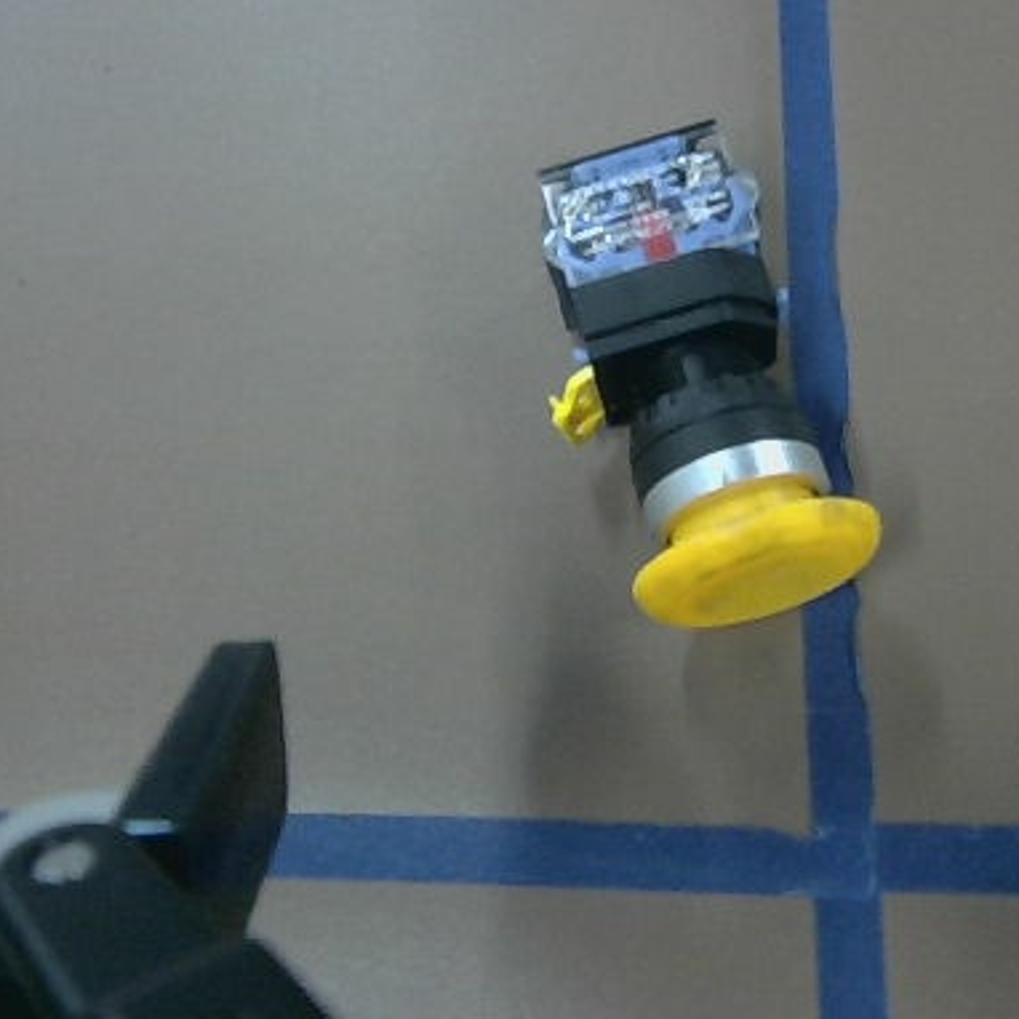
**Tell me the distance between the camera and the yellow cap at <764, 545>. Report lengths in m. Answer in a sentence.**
The camera sees the yellow cap at <764, 545> at a depth of 0.175 meters.

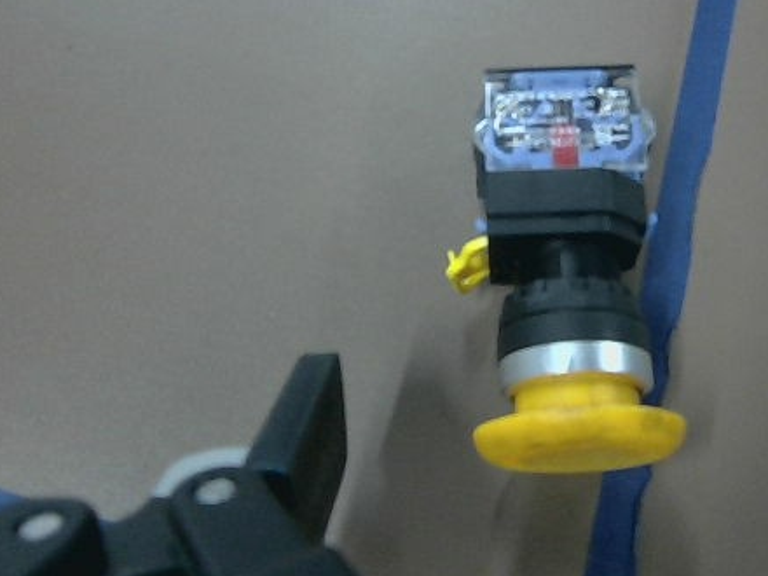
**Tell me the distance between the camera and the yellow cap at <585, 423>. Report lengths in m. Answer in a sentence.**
The camera sees the yellow cap at <585, 423> at a depth of 0.136 meters.

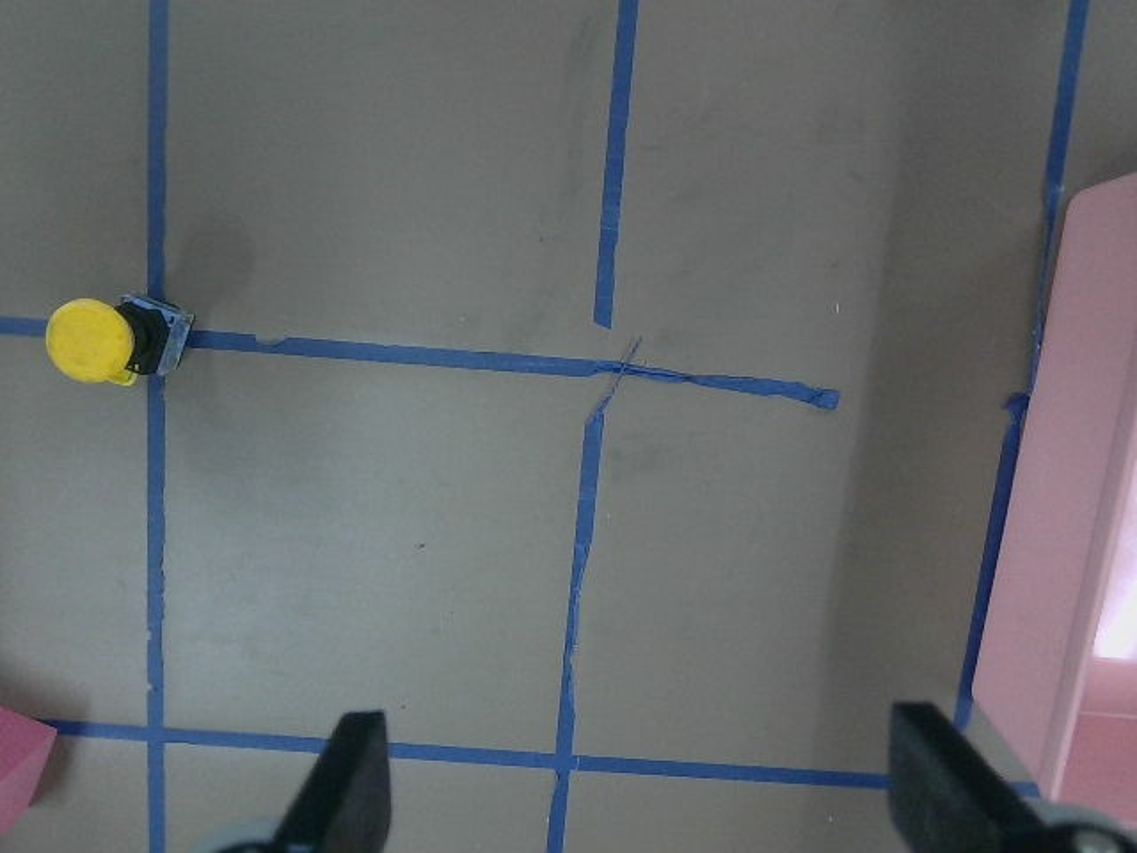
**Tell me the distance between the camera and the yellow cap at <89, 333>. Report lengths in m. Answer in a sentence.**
The camera sees the yellow cap at <89, 333> at a depth of 0.372 meters.

